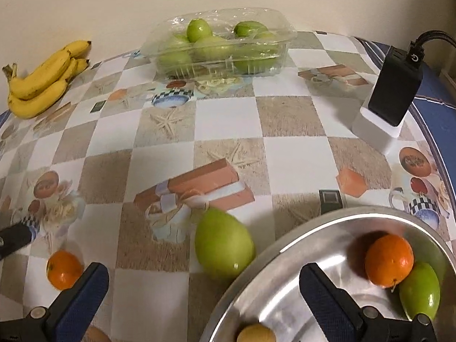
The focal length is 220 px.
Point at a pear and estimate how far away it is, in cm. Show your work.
Pixel: (224, 243)
Edge pixels: (202, 266), (240, 222)
Size in the image = √((240 − 202)² + (266 − 222)²) = 58 px
True size ≈ 3.7 cm
Depth = focal length × true size / size in the image = 220 × 3.7 / 58 = 14.0 cm
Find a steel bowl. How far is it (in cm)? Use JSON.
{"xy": [240, 315], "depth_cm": 12.8}
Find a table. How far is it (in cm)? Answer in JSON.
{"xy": [284, 121], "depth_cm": 20.6}
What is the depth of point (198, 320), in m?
0.15
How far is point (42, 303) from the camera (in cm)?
17.3
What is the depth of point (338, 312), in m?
0.07
